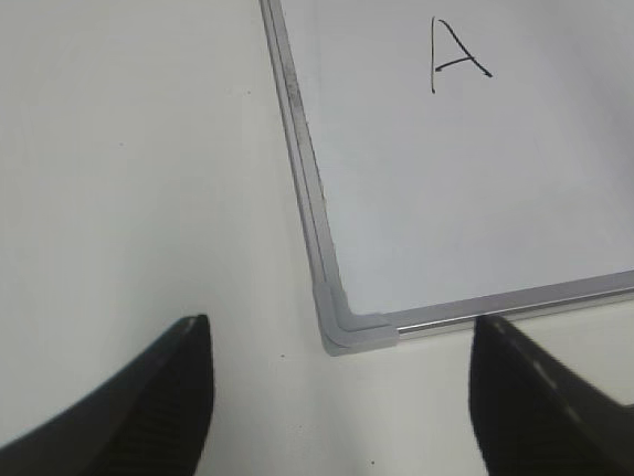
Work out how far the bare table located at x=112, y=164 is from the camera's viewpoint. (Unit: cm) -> approx. 47.3 cm
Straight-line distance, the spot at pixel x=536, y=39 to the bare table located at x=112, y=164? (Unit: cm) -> approx. 42.1 cm
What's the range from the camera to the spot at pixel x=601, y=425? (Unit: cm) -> approx. 7.7 cm
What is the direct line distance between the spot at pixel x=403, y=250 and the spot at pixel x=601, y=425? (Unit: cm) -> approx. 35.0 cm
